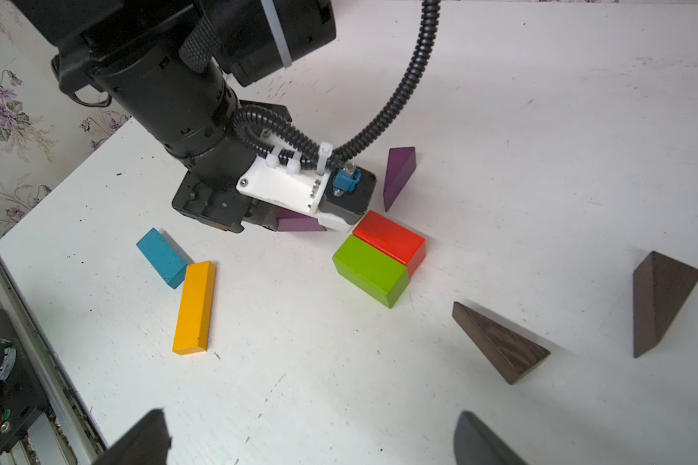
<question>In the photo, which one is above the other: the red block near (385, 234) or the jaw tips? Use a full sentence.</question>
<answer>In the photo, the red block near (385, 234) is above the jaw tips.</answer>
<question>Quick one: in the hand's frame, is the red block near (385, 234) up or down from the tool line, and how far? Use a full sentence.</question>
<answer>The up/down offset of the red block near (385, 234) from the tool axis, in the end effector's frame, is 3.7 cm down.</answer>
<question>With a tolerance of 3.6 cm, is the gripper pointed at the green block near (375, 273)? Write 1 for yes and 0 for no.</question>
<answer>0</answer>
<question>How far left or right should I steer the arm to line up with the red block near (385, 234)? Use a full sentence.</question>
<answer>The lateral offset of the red block near (385, 234) from the gripper fingertips is 7.3 cm to the right.</answer>
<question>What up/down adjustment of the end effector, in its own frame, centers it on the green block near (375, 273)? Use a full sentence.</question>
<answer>The TCP, moving up or down in the end effector's frame to center on the green block near (375, 273), needs to go 5.8 cm down.</answer>
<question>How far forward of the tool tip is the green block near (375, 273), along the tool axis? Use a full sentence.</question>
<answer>Ignoring sideways offset, the green block near (375, 273) is ahead of the fingertips along the tool axis by 17.8 cm.</answer>
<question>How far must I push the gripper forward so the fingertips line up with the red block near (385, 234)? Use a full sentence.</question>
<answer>Projected onto the approach axis, the distance from the fingertips to the red block near (385, 234) comes to 20.5 cm.</answer>
